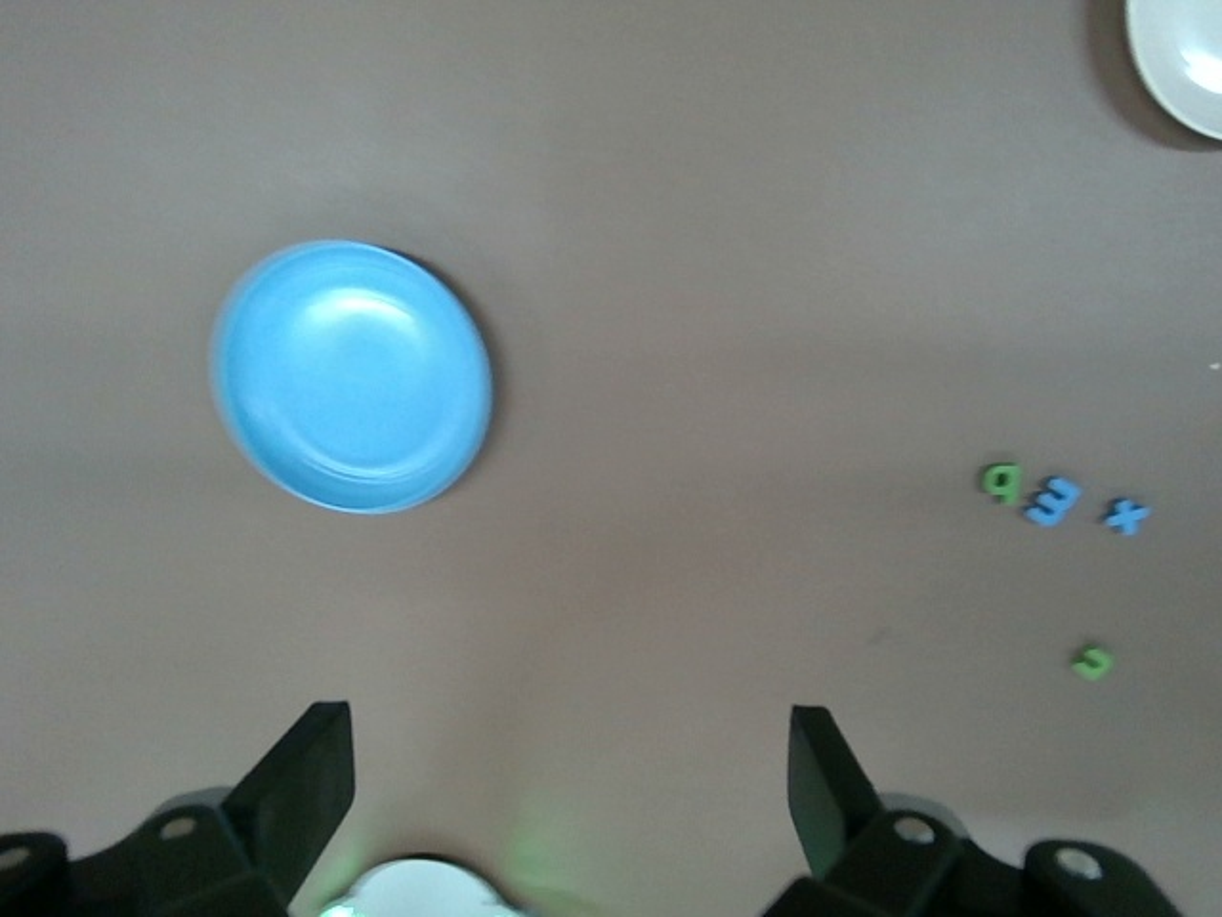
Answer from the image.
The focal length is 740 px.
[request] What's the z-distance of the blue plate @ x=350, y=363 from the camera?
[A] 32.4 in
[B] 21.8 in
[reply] [B] 21.8 in
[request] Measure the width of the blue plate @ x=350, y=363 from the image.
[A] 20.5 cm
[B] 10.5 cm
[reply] [A] 20.5 cm
